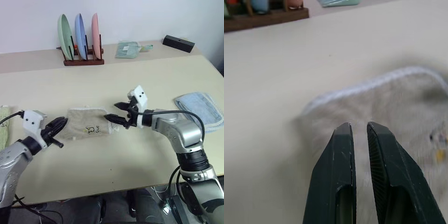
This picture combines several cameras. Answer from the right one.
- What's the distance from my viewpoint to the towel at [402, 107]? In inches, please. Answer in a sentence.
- The z-distance from the camera to the towel at [402, 107] is 8.1 inches.
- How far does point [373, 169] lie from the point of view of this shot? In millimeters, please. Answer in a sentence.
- From the lens, point [373, 169] is about 77 millimeters away.
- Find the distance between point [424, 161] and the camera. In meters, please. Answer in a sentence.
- The estimated depth of point [424, 161] from the camera is 0.156 meters.
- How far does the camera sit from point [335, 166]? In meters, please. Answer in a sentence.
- Point [335, 166] is at a depth of 0.064 meters.
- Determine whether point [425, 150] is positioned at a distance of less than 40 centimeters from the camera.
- Yes
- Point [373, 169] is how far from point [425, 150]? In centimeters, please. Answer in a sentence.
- The real-world distance between point [425, 150] and point [373, 169] is approximately 10.9 centimeters.
